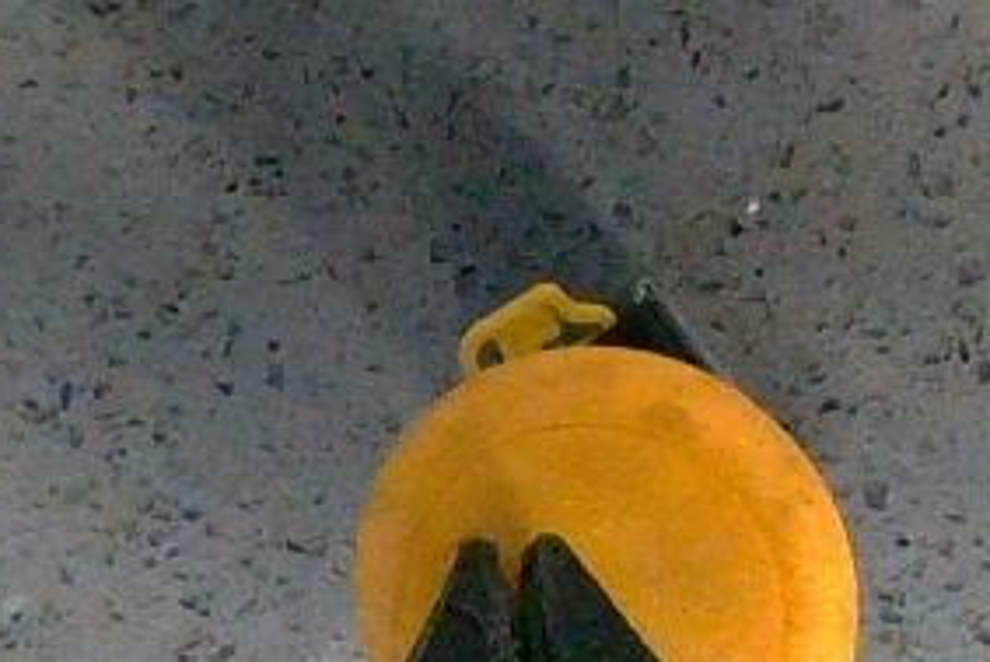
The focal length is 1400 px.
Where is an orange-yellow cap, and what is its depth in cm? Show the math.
Pixel: (666, 516)
Edge pixels: (375, 489), (854, 606)
Span in the image = sqrt((854 - 375)**2 + (606 - 489)**2) = 493 px
Physical span ~ 3.5 cm
Depth = focal length * physical span / span in the image = 1400 * 3.5 / 493 = 9.9 cm
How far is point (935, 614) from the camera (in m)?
0.16
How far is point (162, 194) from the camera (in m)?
0.18
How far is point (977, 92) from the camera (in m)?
0.16
